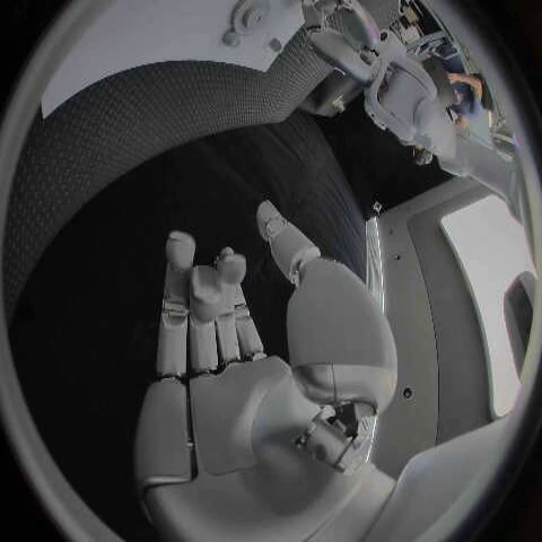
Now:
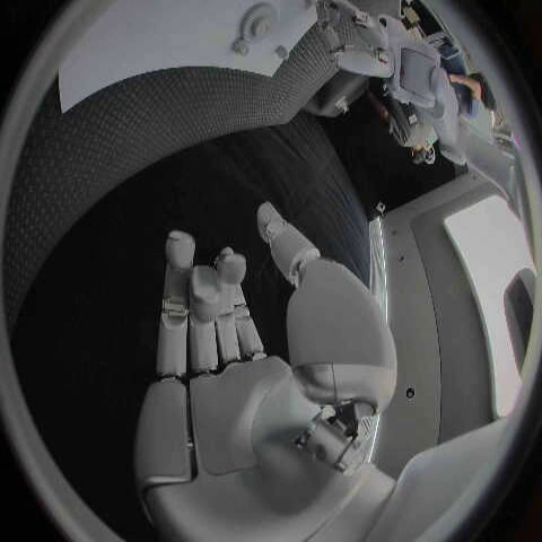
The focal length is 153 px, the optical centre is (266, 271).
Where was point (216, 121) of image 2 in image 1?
[211, 118]
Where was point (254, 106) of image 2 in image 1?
[250, 104]
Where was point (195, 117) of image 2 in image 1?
[190, 114]
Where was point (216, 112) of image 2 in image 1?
[211, 109]
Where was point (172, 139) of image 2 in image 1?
[165, 136]
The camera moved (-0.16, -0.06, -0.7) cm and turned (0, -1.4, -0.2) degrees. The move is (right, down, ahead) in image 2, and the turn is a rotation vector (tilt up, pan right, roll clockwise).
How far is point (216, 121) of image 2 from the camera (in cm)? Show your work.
Same point in image 1: (211, 118)
Lens distortion: too large to triangulate
Depth ~ 28.3 cm
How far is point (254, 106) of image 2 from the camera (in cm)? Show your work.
Same point in image 1: (250, 104)
Lens distortion: too large to triangulate
Depth ~ 33.8 cm
